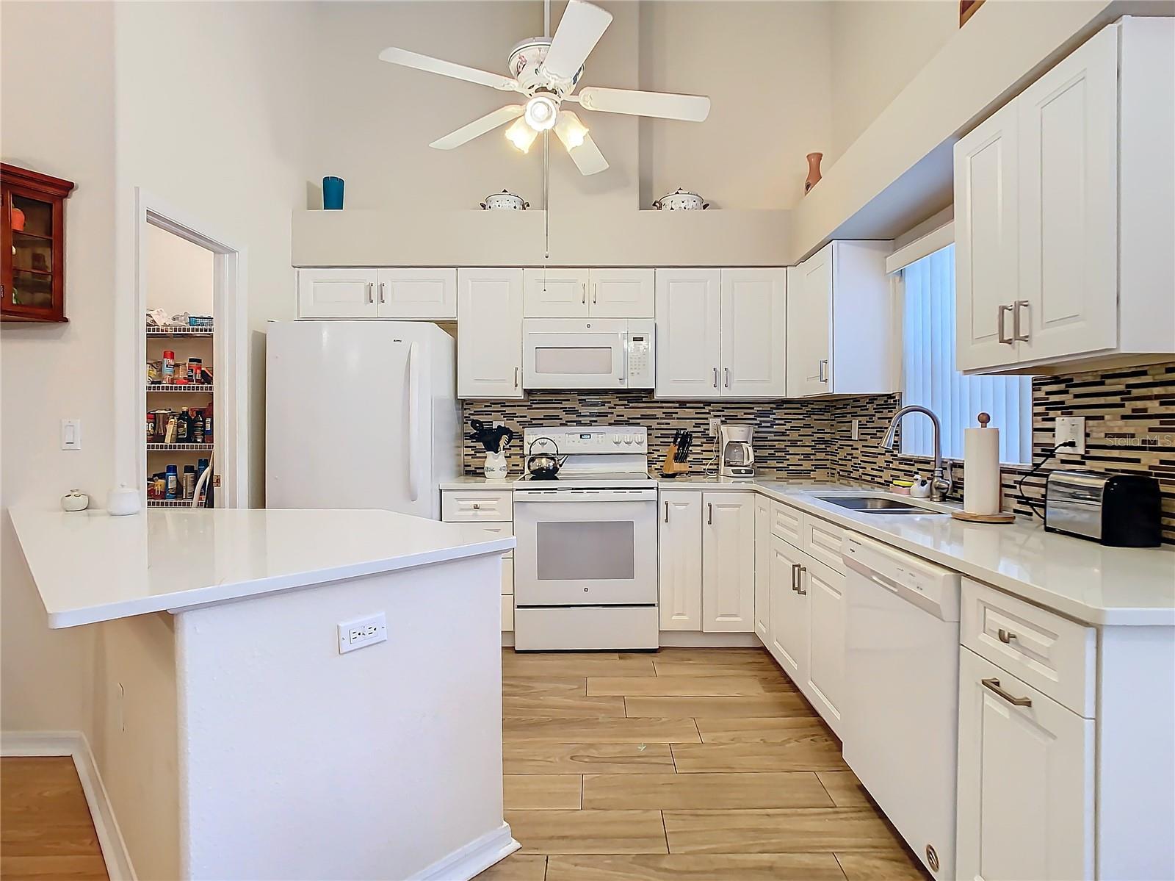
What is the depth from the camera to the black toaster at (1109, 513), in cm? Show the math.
Opposite edges: (1044, 506), (1161, 513)
Actual size across the line of sight ≈ 28.8 cm
Size in pixels = √((1161 - 1044)² + (513 - 506)²) = 117 px
Focal length ≈ 640 px
Depth = focal length × actual size / size in pixels = 640 × 28.8 / 117 = 157.5 cm
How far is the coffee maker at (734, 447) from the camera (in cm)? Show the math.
Opposite edges: (736, 424), (736, 477)
Actual size across the line of sight ≈ 30.4 cm
Size in pixels = 477 - 424 = 53 px
Depth = focal length × actual size / size in pixels = 640 × 30.4 / 53 = 367.1 cm
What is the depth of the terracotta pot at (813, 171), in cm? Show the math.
Opposite edges: (812, 152), (809, 192)
Actual size across the line of sight ≈ 21.5 cm
Size in pixels = √((812 - 809)² + (192 - 152)²) = 40 px
Depth = focal length × actual size / size in pixels = 640 × 21.5 / 40 = 344.0 cm
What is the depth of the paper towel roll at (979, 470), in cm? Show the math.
Opposite edges: (982, 426), (982, 515)
Actual size across the line of sight ≈ 27.2 cm
Size in pixels = 515 - 426 = 89 px
Depth = focal length × actual size / size in pixels = 640 × 27.2 / 89 = 195.6 cm
